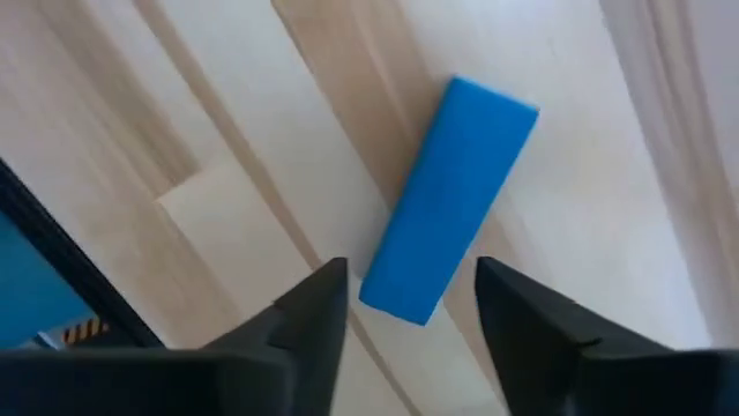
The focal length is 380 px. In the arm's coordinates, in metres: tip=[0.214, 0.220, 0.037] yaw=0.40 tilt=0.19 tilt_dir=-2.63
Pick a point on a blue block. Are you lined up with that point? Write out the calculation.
Blue block: pixel (449, 199)
Going straight down, the gripper lands at: (417, 236)
Offset right in the image: about 0.010 m
Offset up in the image: about 0.014 m
Image right, in the arm's axes = (cos(yaw), sin(yaw)) = (cos(0.40), sin(0.40)) = (0.921, 0.389)
Image up, in the arm's axes = (-sin(yaw), cos(yaw)) = (-0.389, 0.921)
Move = offset right * image right + offset up * image up = 0.010 * (0.921, 0.389) + 0.014 * (-0.389, 0.921) = (0.004, 0.017) m
Goal = tip + move = (0.214, 0.220) + (0.004, 0.017) = (0.218, 0.237) m
Length of the move = sqrt(0.004^2 + 0.017^2) = 0.017 m
Lined up (within 0.02 m)? 0.017 < 0.02, so yes
